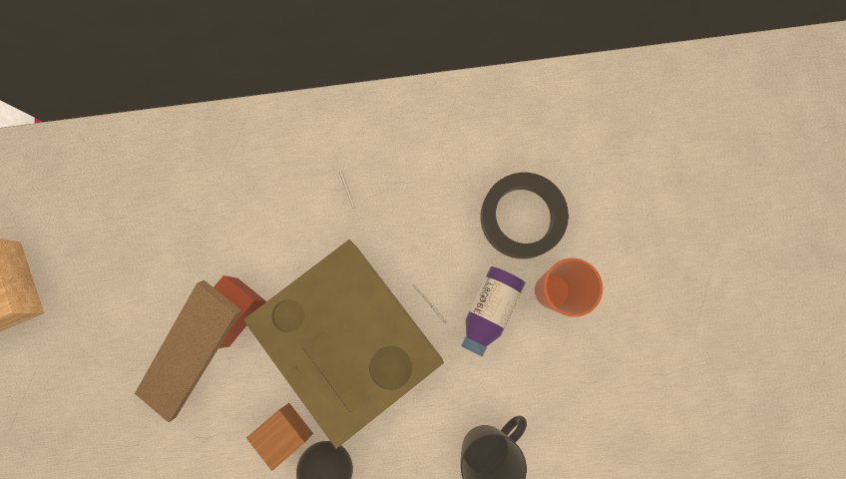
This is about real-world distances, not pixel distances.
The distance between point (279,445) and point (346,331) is 15.6 cm.
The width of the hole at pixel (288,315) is 3.8 cm.
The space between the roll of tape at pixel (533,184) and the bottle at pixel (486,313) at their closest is 2.5 cm.
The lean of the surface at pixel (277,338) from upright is 90 degrees.
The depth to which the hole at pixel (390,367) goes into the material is 1.7 cm.
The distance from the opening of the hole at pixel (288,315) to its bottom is 0.9 cm.
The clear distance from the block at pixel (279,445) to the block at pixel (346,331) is 3.1 cm.
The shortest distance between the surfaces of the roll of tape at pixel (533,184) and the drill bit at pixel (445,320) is 11.0 cm.
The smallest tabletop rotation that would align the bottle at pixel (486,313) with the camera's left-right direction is 64 degrees.
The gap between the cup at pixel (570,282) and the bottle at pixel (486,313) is 1.5 cm.
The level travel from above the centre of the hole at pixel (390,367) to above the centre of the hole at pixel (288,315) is 13.4 cm.
